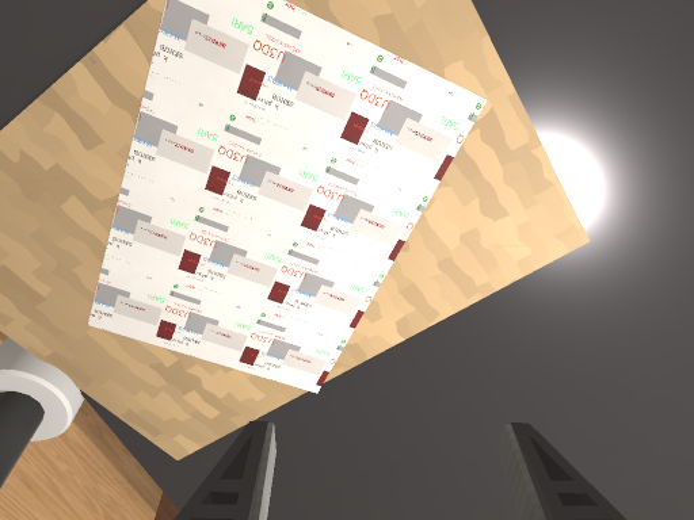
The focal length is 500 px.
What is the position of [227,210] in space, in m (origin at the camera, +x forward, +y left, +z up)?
(0.373, 0.089, 0.037)

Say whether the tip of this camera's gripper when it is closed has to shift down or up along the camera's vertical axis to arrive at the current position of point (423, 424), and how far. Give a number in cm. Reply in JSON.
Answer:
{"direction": "down", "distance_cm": 13.0}

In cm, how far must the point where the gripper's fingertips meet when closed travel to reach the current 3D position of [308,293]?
31.7

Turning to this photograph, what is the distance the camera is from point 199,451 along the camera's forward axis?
20.22 inches

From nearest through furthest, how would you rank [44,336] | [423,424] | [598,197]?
1. [598,197]
2. [44,336]
3. [423,424]

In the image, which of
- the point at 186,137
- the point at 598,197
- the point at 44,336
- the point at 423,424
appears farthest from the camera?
the point at 423,424

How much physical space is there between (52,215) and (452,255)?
12.01 inches

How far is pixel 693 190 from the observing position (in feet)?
1.245

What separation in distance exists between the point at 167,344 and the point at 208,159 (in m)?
0.178

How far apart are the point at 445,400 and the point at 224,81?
346 millimetres

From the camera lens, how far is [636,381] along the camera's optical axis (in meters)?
0.482

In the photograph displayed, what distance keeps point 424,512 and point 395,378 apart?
0.712 feet

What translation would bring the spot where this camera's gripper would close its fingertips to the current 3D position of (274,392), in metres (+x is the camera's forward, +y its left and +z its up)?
(0.371, 0.076, -0.089)

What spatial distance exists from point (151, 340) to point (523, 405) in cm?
35.7

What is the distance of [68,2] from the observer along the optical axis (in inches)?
11.89

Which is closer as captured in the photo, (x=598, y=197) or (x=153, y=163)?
(x=153, y=163)

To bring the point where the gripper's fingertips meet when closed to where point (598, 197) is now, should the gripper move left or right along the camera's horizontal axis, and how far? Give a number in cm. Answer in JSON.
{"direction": "right", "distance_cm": 18.2}

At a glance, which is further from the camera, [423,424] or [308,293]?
[423,424]

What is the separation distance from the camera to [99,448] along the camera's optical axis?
2.843 feet

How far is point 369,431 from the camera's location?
50.6 centimetres

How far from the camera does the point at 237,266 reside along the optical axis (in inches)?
15.69

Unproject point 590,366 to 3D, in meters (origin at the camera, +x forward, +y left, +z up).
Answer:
(0.470, -0.228, -0.100)

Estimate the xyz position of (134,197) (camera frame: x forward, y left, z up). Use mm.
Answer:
(366, 155, 46)

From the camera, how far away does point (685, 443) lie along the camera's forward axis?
1.743 feet

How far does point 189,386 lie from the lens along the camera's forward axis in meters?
0.464

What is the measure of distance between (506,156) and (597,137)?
0.213ft

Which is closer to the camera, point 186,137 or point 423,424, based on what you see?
point 186,137
